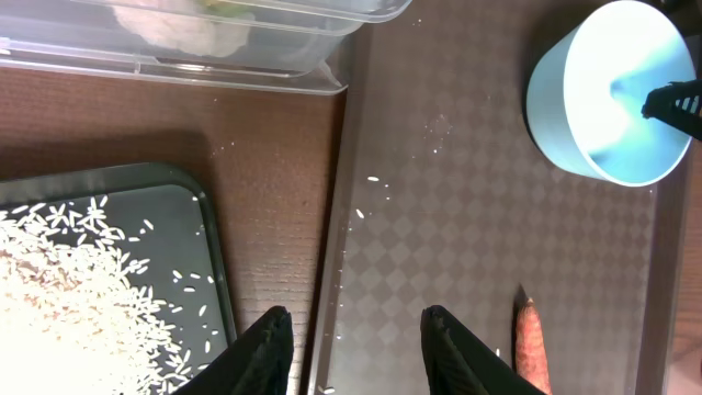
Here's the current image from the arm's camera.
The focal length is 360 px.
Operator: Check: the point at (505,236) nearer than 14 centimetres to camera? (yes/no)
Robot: No
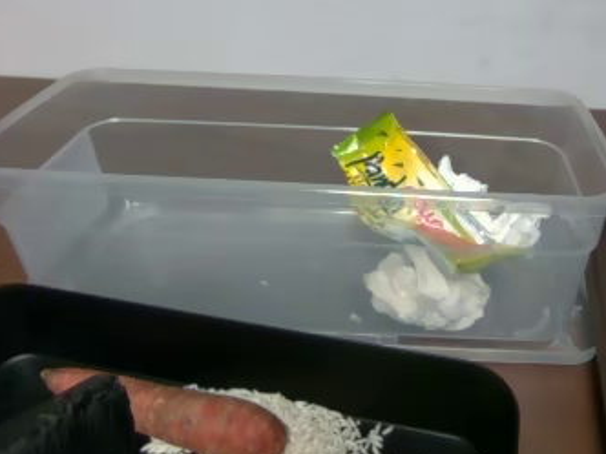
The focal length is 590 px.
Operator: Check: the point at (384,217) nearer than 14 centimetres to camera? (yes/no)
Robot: No
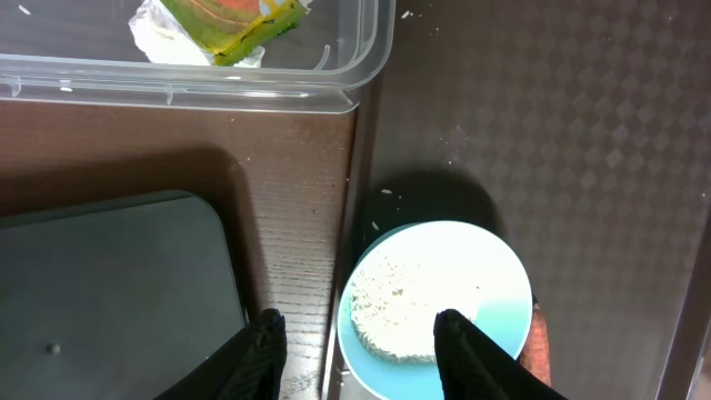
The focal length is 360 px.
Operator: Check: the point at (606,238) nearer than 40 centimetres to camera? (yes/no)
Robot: Yes
